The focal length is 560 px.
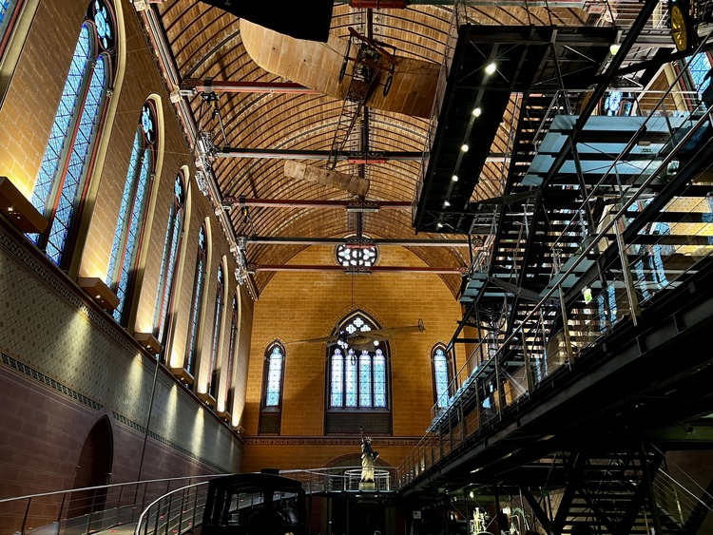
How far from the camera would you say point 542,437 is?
31.7 ft

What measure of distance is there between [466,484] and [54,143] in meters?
14.2

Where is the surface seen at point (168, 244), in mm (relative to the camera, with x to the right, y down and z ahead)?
(-6305, -766, 18844)

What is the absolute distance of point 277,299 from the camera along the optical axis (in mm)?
34500

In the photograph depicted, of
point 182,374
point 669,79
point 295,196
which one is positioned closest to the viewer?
point 669,79

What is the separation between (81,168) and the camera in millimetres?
12594

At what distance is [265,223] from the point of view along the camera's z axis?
30.6 metres

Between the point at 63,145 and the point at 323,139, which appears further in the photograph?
the point at 323,139

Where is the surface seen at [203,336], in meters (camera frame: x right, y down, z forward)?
(-6.14, 2.79, 22.59)

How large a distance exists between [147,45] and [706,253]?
49.7ft

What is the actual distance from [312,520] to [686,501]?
65.1ft

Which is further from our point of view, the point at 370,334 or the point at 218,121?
the point at 370,334

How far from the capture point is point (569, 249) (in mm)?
13266

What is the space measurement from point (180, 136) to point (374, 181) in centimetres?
1414

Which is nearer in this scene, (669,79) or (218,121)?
(669,79)

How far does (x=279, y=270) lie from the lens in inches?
1236

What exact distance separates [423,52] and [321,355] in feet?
61.1

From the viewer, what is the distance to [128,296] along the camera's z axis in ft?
50.3

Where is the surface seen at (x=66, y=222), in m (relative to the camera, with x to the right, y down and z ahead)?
(-6.20, -0.95, 11.98)

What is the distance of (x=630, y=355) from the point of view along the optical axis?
5699 mm

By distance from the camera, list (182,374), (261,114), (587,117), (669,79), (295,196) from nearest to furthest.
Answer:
(587,117) → (669,79) → (182,374) → (261,114) → (295,196)

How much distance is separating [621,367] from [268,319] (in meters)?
29.3

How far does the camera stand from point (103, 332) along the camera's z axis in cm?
1320
